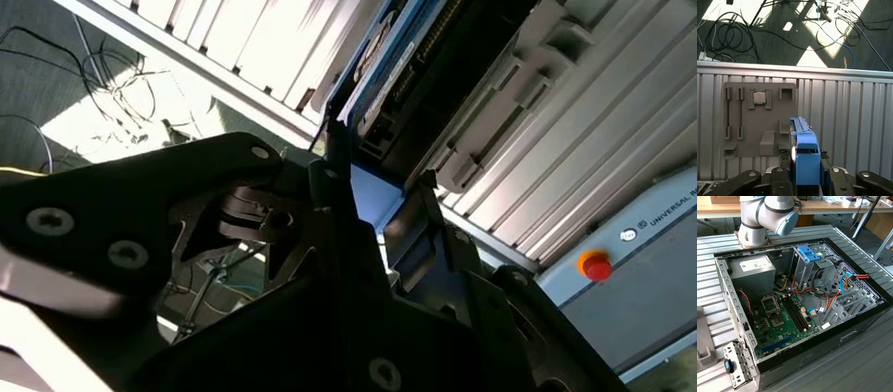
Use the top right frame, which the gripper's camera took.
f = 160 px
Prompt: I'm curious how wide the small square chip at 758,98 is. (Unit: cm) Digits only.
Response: 3.4

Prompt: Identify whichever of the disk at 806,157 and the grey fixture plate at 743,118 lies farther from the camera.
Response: grey fixture plate

